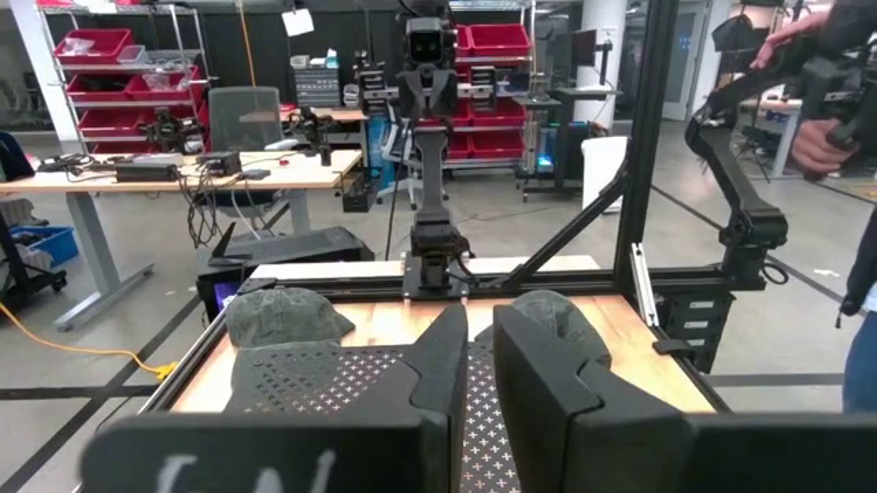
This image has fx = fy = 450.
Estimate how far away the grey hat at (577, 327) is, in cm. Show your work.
True size ≈ 14.5 cm
Opposite edges: (525, 293), (606, 347)
Size in pixels = √((606 - 525)² + (347 - 293)²) = 97 px
Depth = focal length × true size / size in pixels = 450 × 14.5 / 97 = 67.3 cm
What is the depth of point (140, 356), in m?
2.102
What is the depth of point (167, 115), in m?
2.506
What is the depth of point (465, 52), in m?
3.743
